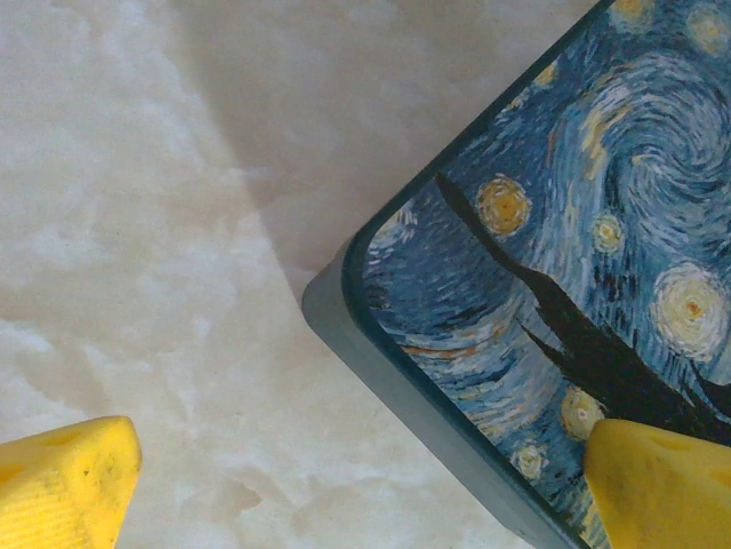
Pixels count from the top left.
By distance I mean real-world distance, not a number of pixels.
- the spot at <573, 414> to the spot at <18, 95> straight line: 18.3 centimetres.
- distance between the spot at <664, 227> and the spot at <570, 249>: 2.9 centimetres.
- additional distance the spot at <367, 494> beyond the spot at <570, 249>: 5.5 centimetres.
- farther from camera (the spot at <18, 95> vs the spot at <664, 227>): The spot at <18, 95>.
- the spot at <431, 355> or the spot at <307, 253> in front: The spot at <431, 355>.
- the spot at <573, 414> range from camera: 9.5 centimetres.
